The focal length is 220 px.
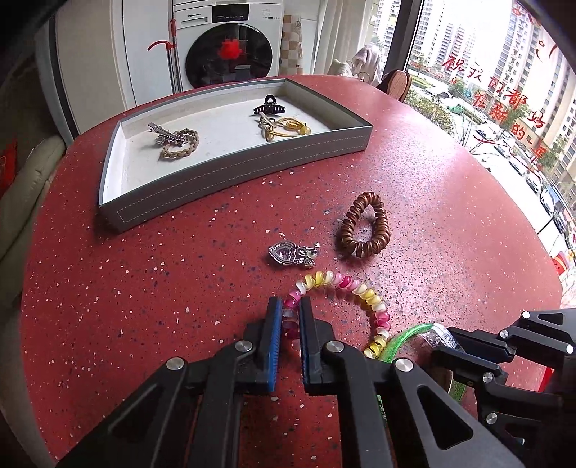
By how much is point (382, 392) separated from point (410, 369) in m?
0.013

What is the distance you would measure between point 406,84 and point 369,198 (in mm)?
941

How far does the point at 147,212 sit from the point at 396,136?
0.351 metres

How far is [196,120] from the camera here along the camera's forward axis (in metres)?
0.264

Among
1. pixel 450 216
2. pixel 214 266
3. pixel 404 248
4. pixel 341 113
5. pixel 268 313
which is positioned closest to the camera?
pixel 268 313

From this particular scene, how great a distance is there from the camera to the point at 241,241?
0.162 meters

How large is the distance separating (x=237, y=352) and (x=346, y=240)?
113mm

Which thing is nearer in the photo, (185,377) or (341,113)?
(185,377)

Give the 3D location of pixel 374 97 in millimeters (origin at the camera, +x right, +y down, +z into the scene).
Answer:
(195, -347, 405)

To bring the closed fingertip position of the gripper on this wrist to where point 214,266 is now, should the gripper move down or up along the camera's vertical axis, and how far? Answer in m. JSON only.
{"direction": "up", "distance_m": 0.020}

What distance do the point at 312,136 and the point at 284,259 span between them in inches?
4.80

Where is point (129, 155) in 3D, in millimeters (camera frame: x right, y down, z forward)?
(-211, -119, 217)

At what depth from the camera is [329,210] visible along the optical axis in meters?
0.188

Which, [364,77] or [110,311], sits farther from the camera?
[364,77]

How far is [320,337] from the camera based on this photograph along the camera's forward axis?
88mm

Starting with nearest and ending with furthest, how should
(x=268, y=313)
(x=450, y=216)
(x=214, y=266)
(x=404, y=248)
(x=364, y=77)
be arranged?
(x=268, y=313) → (x=214, y=266) → (x=404, y=248) → (x=450, y=216) → (x=364, y=77)

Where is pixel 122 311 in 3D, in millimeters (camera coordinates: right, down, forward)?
(-122, 47, 122)

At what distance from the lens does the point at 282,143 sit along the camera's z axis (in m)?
0.182

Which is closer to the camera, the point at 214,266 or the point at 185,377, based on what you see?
the point at 185,377

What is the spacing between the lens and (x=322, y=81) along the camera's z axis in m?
0.433

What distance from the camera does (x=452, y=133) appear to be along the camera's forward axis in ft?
9.931

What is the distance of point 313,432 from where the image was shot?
9.5 cm

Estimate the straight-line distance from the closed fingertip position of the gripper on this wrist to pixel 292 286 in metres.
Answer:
0.019

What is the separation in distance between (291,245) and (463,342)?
145 mm

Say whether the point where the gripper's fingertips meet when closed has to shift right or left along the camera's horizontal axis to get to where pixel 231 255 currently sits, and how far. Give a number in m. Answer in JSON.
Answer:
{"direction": "left", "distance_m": 0.042}

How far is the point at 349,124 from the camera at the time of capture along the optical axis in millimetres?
252

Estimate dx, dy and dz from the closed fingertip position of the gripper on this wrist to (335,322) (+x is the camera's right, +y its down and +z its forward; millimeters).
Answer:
(29, 14, 4)
